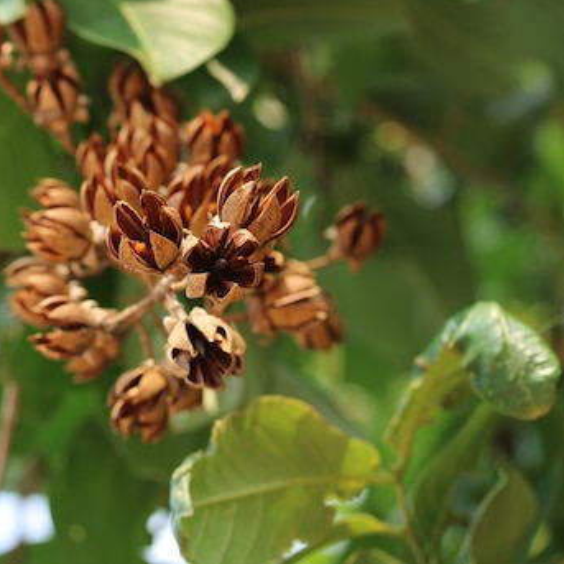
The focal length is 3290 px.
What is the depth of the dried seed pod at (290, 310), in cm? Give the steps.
Edges: (249, 313), (337, 313)
Actual size ≈ 2.0 cm
Size in the image = 337 - 249 = 88 px
Depth = focal length × actual size / size in the image = 3290 × 2.0 / 88 = 74.8 cm
